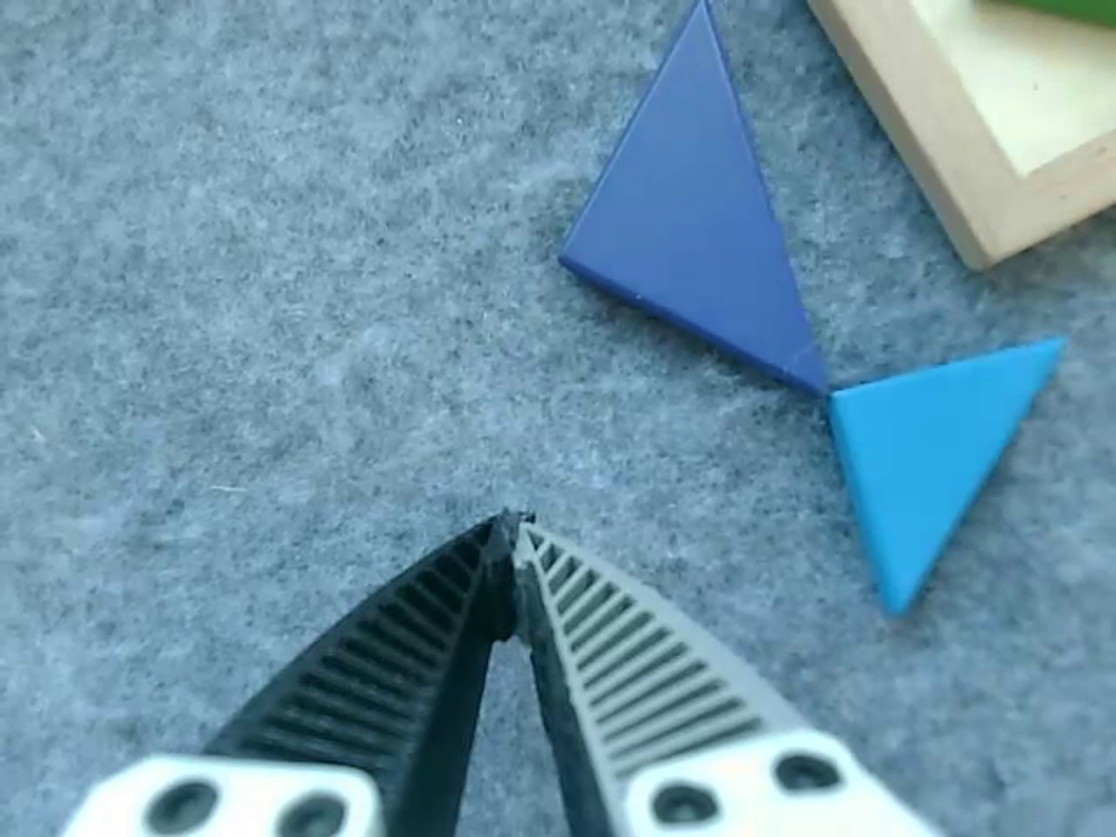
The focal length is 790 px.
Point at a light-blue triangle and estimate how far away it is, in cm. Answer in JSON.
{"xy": [925, 436], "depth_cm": 11.4}
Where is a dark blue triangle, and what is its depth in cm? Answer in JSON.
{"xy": [675, 231], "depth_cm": 12.2}
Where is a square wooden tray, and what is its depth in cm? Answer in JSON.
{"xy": [989, 95], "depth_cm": 12.1}
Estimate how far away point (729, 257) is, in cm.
12.1
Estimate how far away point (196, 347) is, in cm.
14.5
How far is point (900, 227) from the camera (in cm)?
12.5
